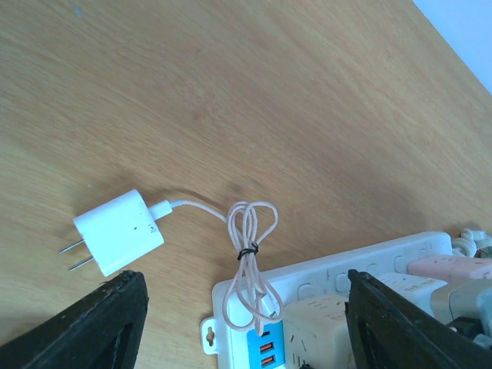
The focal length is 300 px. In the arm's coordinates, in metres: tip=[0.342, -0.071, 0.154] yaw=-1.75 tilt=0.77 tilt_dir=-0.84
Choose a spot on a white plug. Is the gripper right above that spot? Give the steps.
White plug: at (118, 231)
Spot straight below the gripper: (152, 252)
Offset right in the image ≈ -0.023 m
Offset up in the image ≈ 0.014 m
Image right, in the arm's axes = (cos(yaw), sin(yaw)) = (cos(-1.75), sin(-1.75)) = (-0.178, -0.984)
Image up, in the arm's axes = (-sin(yaw), cos(yaw)) = (0.984, -0.178)
Move = offset right × image right + offset up × image up = -0.023 × (-0.178, -0.984) + 0.014 × (0.984, -0.178) = (0.018, 0.020) m
Target = tip + move = (0.342, -0.071) + (0.018, 0.020) = (0.360, -0.051) m
Distance to move = √(0.018² + 0.020²) = 0.027 m
Lined up (within 0.02 m)? 0.027 ≥ 0.02, so no
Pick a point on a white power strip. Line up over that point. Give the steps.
White power strip: at (321, 276)
Spot straight below the gripper: (152, 252)
Offset right in the image ≈ 0.142 m
Offset up in the image ≈ -0.025 m
Image right, in the arm's axes = (cos(yaw), sin(yaw)) = (cos(-1.75), sin(-1.75)) = (-0.178, -0.984)
Image up, in the arm's axes = (-sin(yaw), cos(yaw)) = (0.984, -0.178)
Move = offset right × image right + offset up × image up = 0.142 × (-0.178, -0.984) + (-0.025) × (0.984, -0.178) = (-0.050, -0.135) m
Target = tip + move = (0.342, -0.071) + (-0.050, -0.135) = (0.292, -0.206) m
Distance to move = √((-0.050)² + (-0.135)²) = 0.144 m
Lined up before the move (within 0.02 m)? 0.144 ≥ 0.02, so no
